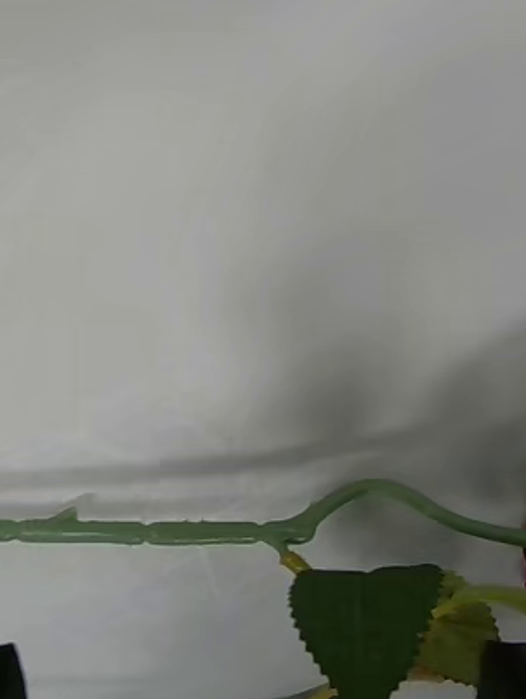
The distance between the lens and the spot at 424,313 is 6.8 in.
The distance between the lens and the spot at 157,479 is 7.3 in.
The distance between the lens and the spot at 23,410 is 6.7 in.
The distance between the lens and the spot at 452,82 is 5.8 in.
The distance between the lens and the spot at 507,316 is 6.9 in.
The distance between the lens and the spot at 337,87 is 5.7 in.
